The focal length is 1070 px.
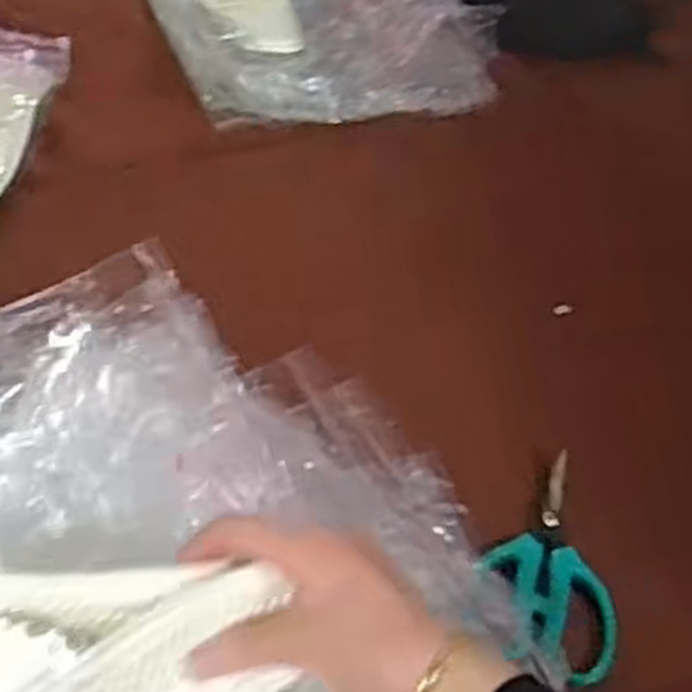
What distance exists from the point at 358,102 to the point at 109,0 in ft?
1.007

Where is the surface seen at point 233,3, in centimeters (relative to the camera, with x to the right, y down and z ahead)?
(-11.3, -34.3, 105.8)

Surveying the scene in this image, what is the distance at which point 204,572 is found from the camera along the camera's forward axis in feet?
1.628

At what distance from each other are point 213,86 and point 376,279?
23.0 cm

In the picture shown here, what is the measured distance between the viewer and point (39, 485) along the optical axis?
560mm

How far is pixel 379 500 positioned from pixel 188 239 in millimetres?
422

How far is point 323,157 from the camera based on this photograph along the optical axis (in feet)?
3.171

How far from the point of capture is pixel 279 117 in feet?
3.055

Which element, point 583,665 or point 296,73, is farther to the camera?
point 296,73

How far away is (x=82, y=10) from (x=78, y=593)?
0.733 meters

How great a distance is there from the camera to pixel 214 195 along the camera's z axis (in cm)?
97.6

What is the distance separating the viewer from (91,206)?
0.846 m

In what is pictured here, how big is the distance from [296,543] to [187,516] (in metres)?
0.109

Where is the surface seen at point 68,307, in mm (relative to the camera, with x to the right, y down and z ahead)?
(-158, -22, 612)

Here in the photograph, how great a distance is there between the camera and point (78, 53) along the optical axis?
3.265 ft

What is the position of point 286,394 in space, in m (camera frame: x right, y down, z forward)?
(-0.038, 0.030, 0.681)

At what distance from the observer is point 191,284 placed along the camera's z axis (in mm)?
989

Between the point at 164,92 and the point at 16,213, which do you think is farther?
the point at 164,92

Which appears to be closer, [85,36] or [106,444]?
[106,444]

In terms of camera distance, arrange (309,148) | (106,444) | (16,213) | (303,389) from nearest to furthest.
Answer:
1. (106,444)
2. (303,389)
3. (16,213)
4. (309,148)

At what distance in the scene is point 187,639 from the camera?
0.475 metres

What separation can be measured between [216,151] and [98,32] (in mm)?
188

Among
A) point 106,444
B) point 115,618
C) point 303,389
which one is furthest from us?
point 303,389
